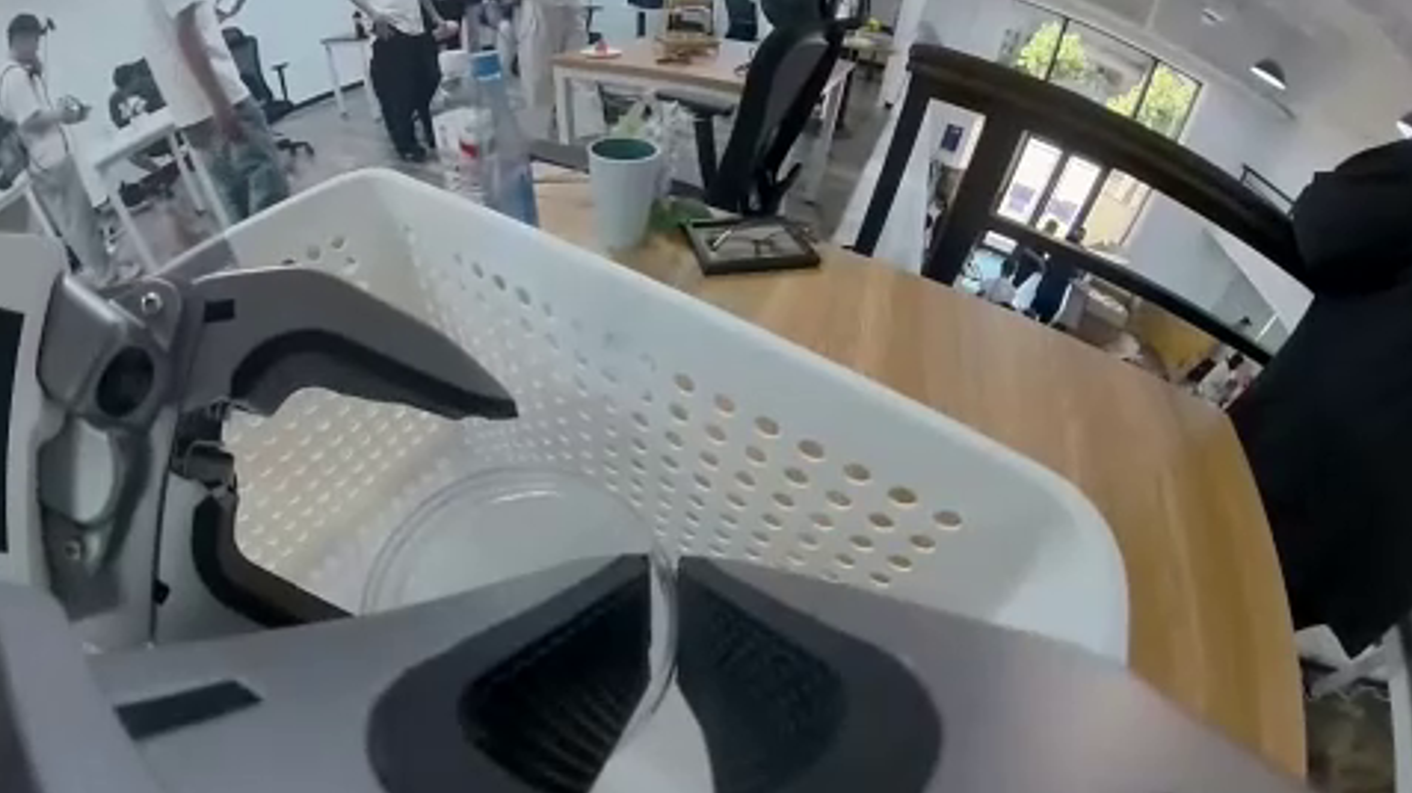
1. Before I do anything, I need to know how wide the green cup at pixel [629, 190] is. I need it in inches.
3.3 inches
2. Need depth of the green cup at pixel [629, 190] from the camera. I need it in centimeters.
49.5 centimeters
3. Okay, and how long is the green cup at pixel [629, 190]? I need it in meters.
0.140 meters
